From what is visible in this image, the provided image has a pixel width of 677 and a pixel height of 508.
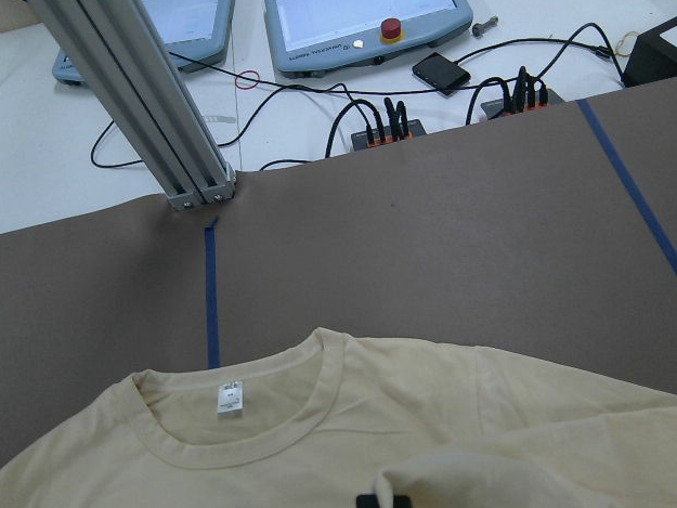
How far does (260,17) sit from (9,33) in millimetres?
517

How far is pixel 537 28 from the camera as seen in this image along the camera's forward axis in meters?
0.733

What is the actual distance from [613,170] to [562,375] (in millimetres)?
210

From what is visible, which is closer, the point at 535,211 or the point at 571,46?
the point at 535,211

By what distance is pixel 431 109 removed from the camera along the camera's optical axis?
2.235 ft

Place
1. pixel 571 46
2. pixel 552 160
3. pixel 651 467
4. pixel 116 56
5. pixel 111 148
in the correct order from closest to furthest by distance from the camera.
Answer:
pixel 651 467 < pixel 116 56 < pixel 552 160 < pixel 571 46 < pixel 111 148

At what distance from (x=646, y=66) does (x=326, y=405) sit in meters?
0.556

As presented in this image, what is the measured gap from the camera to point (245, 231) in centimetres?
49.9

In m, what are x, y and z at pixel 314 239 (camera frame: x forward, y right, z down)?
(0.482, -0.023, -0.014)

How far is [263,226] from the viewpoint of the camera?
0.498 metres

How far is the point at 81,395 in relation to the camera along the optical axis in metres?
0.437

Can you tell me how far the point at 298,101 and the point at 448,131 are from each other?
0.946 feet

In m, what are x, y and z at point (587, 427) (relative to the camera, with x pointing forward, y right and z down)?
(0.355, 0.177, 0.123)

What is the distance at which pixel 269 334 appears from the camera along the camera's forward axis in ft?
1.441

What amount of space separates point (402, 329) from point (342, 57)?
0.463 m

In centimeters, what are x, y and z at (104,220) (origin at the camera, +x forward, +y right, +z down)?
(53.7, -25.0, -3.6)

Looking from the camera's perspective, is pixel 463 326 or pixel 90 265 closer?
pixel 463 326

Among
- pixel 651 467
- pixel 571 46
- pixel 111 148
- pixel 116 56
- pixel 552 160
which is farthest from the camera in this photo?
pixel 111 148

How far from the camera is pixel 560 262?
430mm

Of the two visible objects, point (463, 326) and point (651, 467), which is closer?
point (651, 467)

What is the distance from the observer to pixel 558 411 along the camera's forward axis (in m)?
0.370

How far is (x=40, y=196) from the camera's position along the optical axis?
723 millimetres

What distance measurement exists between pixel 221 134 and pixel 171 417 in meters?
0.438
